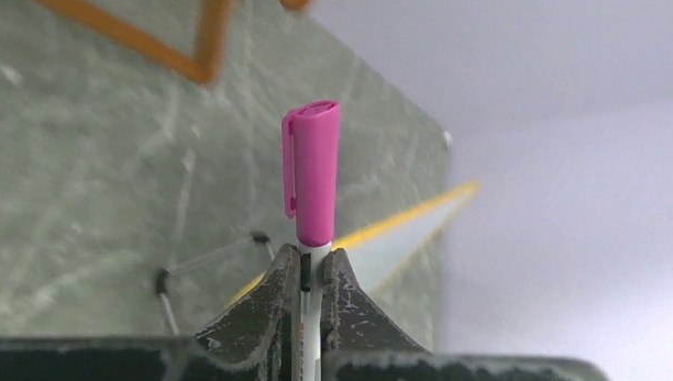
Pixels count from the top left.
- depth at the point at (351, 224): 735 millimetres
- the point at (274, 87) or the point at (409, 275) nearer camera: The point at (274, 87)
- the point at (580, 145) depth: 912 millimetres
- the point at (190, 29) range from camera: 536 millimetres
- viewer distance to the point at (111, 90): 455 millimetres
